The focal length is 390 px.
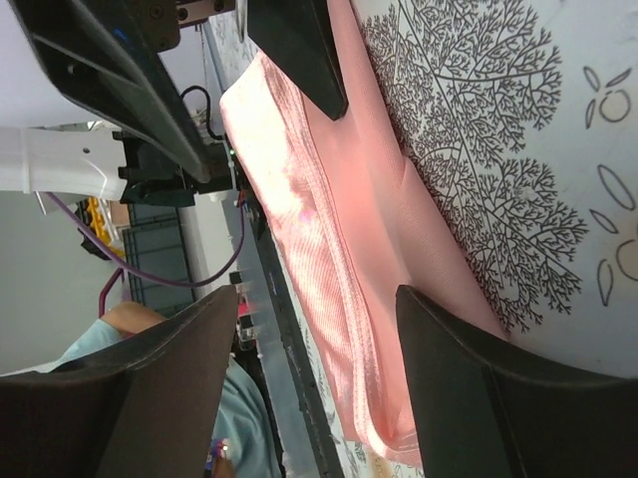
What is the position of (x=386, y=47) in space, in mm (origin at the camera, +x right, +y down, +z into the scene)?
(23, -69, 137)

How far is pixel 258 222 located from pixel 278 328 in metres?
0.147

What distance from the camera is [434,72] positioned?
0.115 metres

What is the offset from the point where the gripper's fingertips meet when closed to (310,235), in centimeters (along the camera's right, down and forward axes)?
(-0.4, -2.4, 8.3)

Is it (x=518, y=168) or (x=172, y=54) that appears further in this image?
(x=172, y=54)

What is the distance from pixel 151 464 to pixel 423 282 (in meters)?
0.093

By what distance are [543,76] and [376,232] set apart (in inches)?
3.58

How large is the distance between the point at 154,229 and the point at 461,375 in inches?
101.63

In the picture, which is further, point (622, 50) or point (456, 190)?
point (456, 190)

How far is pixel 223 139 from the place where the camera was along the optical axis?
1.633 ft

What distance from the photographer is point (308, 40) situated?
163 millimetres

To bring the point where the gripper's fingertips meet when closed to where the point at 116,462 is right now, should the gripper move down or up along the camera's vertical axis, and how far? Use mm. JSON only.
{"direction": "down", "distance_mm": 18}

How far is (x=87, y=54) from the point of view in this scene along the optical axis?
0.454 feet

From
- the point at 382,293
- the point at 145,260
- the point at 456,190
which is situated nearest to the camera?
the point at 456,190

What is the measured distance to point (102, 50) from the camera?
13.8cm

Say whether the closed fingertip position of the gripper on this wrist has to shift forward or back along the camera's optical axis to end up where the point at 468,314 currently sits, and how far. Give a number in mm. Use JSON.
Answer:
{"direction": "back", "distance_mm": 34}

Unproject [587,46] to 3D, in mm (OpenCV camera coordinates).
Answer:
(50, -37, 73)

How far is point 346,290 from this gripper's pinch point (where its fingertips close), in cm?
4.5

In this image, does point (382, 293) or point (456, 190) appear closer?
point (456, 190)

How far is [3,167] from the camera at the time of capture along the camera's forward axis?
0.360 metres

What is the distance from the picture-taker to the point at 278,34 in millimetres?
176

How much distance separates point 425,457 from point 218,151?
0.435 meters

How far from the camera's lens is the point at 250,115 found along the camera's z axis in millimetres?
263

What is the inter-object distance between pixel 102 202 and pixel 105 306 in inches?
26.67

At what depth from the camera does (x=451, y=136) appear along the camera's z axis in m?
0.114

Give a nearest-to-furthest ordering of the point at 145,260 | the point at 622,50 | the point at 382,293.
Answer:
1. the point at 622,50
2. the point at 382,293
3. the point at 145,260

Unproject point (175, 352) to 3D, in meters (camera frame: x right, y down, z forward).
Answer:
(-0.032, 0.024, 0.086)
